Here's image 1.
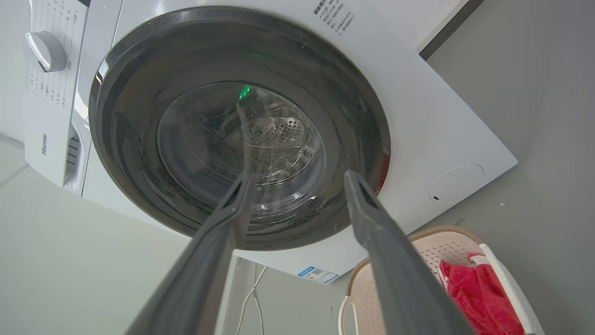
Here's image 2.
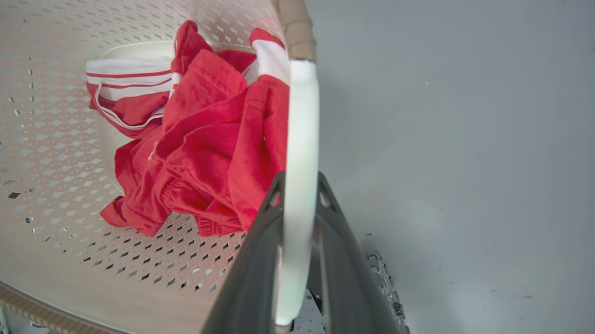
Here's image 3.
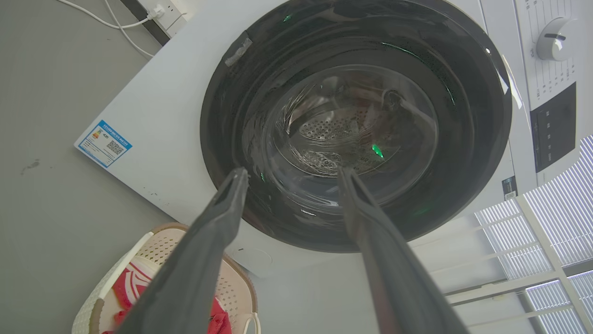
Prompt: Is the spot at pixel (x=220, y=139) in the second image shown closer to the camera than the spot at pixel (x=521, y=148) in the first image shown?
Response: Yes

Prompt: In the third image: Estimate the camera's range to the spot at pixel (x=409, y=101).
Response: 36.9 centimetres

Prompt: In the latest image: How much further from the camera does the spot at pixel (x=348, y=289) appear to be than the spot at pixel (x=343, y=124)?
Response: 80.2 centimetres

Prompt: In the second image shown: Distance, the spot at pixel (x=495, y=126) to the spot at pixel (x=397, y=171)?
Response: 18.5 centimetres

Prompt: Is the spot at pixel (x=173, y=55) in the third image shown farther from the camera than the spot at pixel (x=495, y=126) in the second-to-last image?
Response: No

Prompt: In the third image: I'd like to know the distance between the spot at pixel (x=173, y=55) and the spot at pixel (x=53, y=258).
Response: 41.3 centimetres

